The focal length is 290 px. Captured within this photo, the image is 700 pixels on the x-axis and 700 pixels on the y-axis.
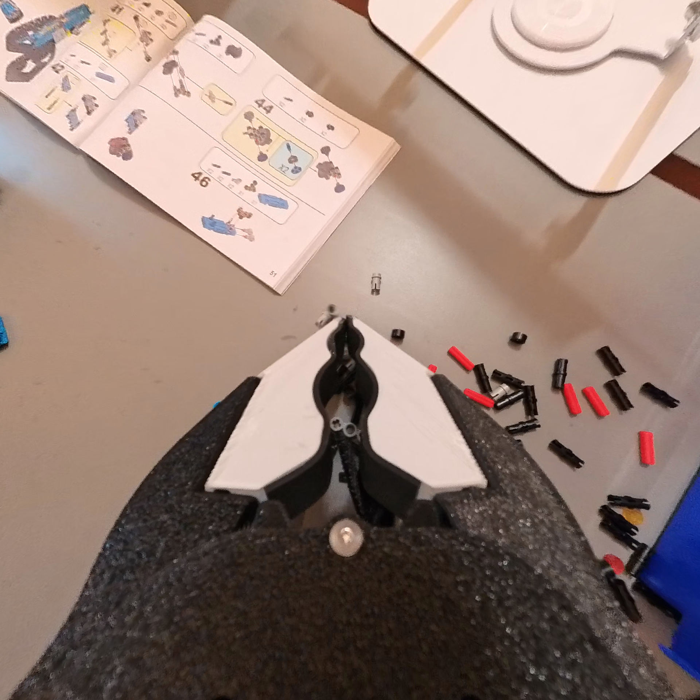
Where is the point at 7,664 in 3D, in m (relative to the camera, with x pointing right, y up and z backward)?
(-0.176, -0.162, -0.151)

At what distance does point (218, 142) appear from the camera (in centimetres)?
19.3

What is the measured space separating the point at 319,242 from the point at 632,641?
0.616 feet

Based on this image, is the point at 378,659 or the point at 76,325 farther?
the point at 76,325

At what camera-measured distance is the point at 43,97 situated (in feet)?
0.667

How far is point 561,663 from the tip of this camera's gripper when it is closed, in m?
0.130

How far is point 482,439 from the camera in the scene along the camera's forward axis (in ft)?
0.243

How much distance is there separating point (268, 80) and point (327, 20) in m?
0.074

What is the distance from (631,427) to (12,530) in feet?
1.114

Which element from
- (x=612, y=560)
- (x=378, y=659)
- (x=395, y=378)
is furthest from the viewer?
(x=612, y=560)

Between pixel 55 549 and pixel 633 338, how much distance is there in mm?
336

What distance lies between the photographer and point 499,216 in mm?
179

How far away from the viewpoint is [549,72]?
191mm

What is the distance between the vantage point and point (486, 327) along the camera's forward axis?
6.60 inches

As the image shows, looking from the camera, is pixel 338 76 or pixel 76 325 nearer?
pixel 76 325

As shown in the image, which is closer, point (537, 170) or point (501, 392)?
point (501, 392)

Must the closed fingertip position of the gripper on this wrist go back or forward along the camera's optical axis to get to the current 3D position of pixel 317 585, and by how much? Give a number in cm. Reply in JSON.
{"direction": "back", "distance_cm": 10.7}

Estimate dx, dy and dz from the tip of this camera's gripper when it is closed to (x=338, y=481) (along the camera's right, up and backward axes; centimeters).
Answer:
(-0.5, -8.6, -0.6)

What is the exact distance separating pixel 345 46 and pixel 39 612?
39.5 centimetres

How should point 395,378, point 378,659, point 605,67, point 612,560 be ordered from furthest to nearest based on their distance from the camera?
1. point 605,67
2. point 612,560
3. point 395,378
4. point 378,659

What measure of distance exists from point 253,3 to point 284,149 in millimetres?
136

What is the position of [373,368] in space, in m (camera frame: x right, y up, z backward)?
(0.008, -0.006, -0.099)

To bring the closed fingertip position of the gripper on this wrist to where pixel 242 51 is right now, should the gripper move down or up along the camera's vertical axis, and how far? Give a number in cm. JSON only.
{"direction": "up", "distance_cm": 18.4}

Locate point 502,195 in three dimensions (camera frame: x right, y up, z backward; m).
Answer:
(0.094, 0.095, -0.182)

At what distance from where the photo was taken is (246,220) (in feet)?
0.616

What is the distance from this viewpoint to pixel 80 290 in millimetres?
189

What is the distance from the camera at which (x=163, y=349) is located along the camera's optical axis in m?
0.178
